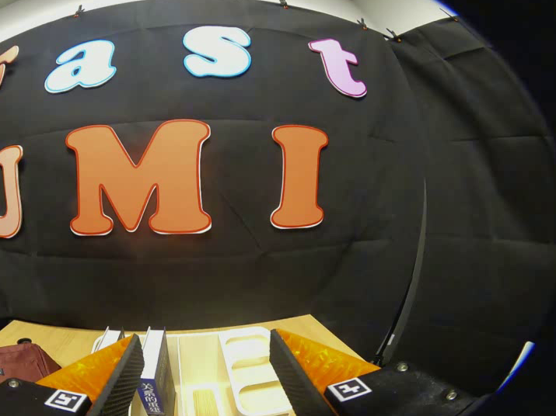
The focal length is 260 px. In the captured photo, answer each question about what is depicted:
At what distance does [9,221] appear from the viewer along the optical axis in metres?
0.37

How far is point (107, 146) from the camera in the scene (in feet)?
1.54

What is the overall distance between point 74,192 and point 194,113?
375 mm

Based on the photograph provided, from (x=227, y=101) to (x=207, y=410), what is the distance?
82.7cm

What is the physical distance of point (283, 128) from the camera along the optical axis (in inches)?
24.99

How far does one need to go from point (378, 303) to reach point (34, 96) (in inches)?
56.31

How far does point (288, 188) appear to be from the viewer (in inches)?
26.06

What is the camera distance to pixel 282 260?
705 mm

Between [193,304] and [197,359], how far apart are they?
23.2 cm

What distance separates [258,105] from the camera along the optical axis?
618 mm

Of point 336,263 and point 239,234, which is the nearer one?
point 239,234

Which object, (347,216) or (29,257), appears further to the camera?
(347,216)

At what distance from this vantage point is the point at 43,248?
1.421 ft

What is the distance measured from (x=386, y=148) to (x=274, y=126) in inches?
17.22

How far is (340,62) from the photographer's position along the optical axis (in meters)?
0.73

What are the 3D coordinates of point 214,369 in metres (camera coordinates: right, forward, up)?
(-0.108, 0.431, -0.399)

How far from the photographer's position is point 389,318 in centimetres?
97.2

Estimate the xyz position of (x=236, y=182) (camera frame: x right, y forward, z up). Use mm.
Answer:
(-102, 612, 71)

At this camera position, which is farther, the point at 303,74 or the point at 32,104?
the point at 303,74

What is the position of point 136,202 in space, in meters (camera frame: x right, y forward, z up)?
(-0.325, 0.514, 0.018)

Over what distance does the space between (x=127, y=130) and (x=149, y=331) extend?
0.51 metres
